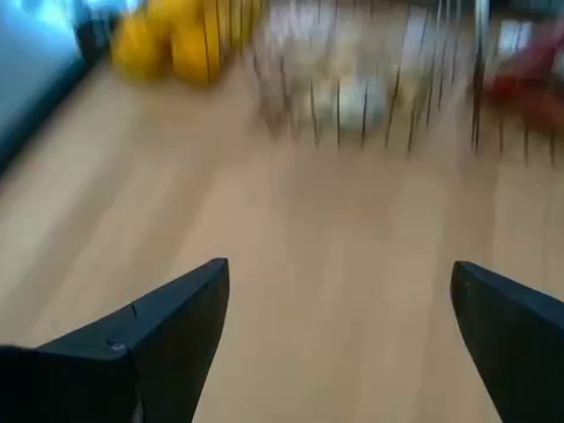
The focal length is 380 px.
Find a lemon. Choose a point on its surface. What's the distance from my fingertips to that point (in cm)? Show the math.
Where the fingertips would meet: at (333, 281), depth: about 11.0 cm
Lemon: at (139, 56), depth: about 46.8 cm
Forward = object depth - fingertip depth = 46.8 - 11.0 = 35.8 cm
Right of the fingertips: about -20.7 cm
Down from the fingertips: about -21.4 cm
Distance = sqrt(forward^2 + right^2 + down^2) = sqrt(35.8^2 + (-20.7)^2 + (-21.4)^2) = 46.6 cm
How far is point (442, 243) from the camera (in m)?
0.347
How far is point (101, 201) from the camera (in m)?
0.396
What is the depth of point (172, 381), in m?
0.077
